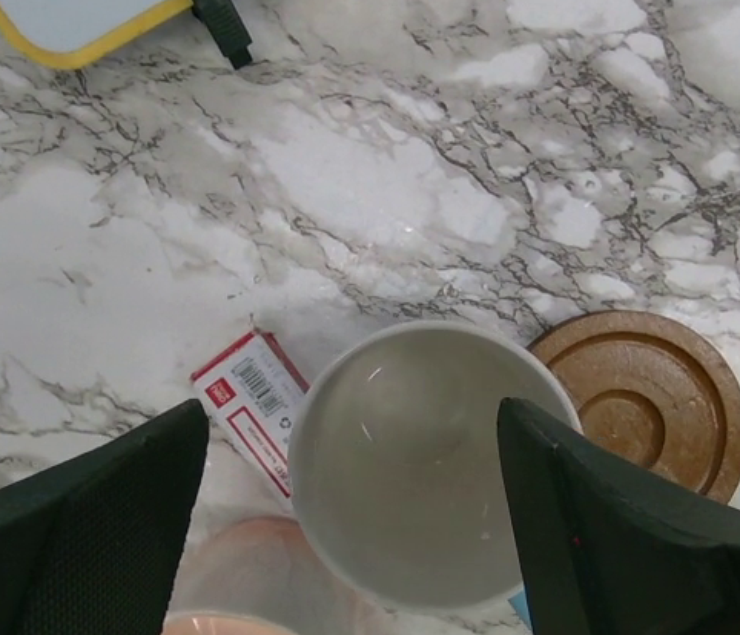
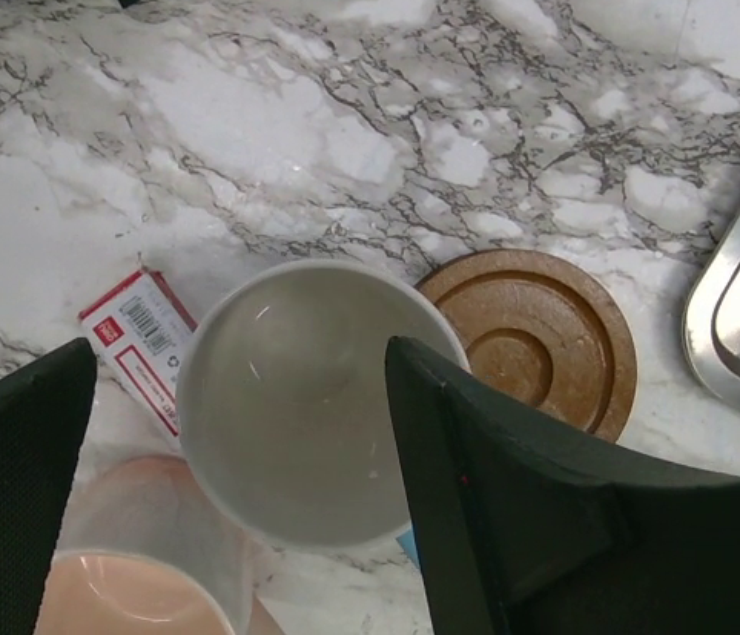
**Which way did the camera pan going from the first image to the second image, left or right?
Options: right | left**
right

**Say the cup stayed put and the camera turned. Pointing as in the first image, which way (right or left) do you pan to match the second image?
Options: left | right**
right

